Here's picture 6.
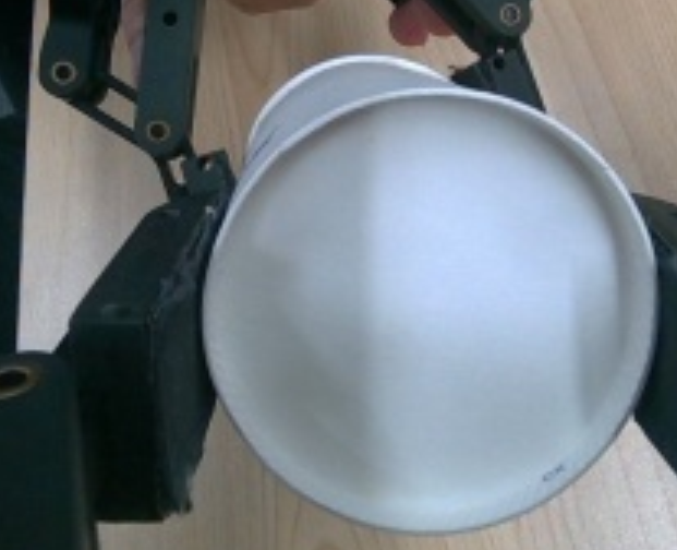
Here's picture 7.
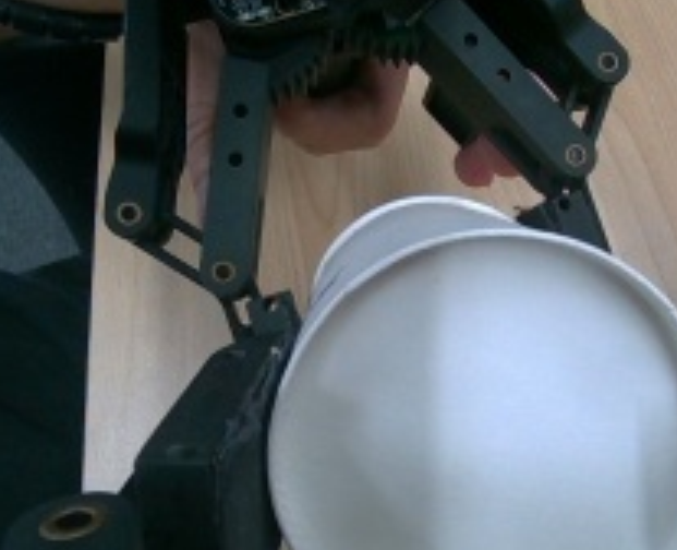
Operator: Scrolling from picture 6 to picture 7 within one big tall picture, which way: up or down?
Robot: up
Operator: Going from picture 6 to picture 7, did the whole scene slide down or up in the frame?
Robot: down
